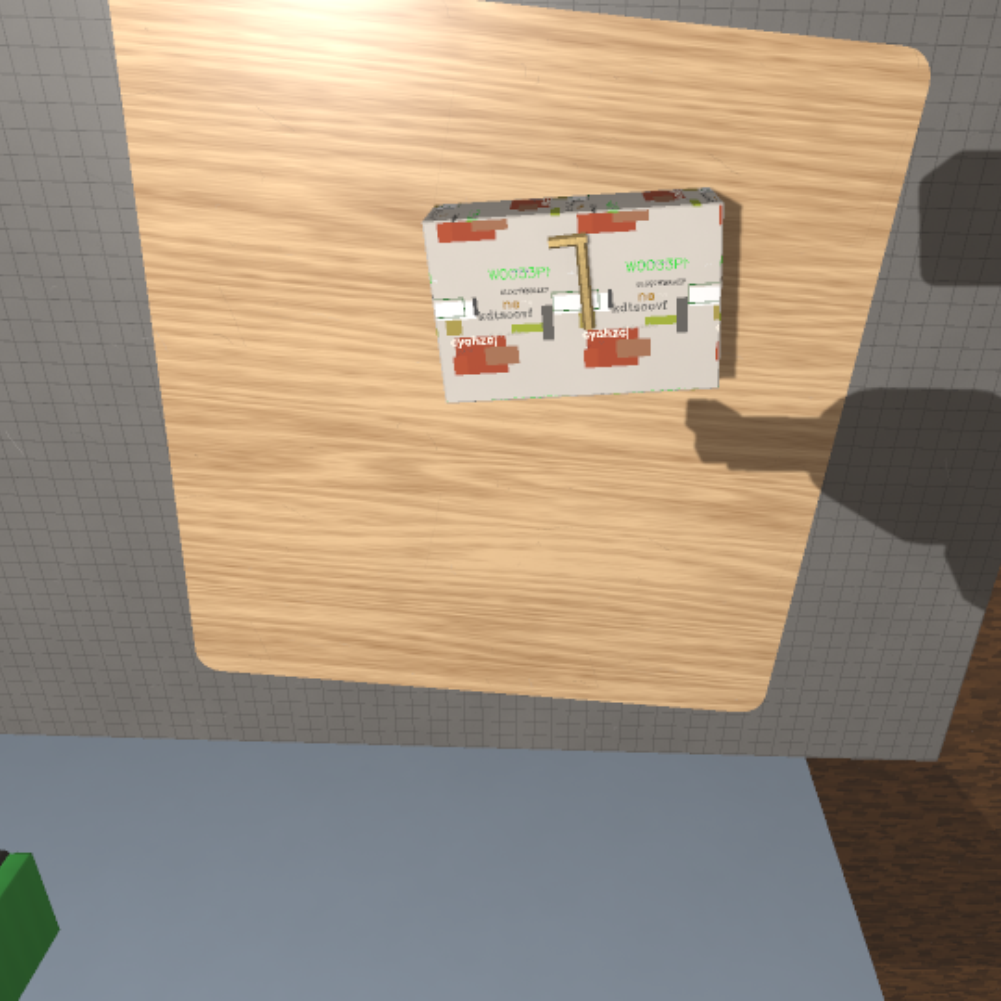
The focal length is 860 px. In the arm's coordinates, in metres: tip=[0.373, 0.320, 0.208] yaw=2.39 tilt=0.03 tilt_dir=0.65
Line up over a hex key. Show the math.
Hex key: pixel (582, 271)
Spot straight below the gripper: (565, 253)
Error right in the picture ≈ 0.007 m
Error up in the picture ≈ -0.006 m
Picture right, in the arm's axes = (cos(yaw), sin(yaw)) = (cos(2.39), sin(2.39)) = (-0.731, 0.683)
Picture up, in the arm's axes = (-sin(yaw), cos(yaw)) = (-0.683, -0.731)
Move = error right · picture right + error up · picture up = 0.007 · (-0.731, 0.683) + (-0.006) · (-0.683, -0.731) = (-0.001, 0.009) m
Goal = tip + move = (0.373, 0.320) + (-0.001, 0.009) = (0.372, 0.329) m
Distance to move = √((-0.001)² + 0.009²) = 0.009 m
Lined up already (within 0.02 m)? 0.009 < 0.02, so yes
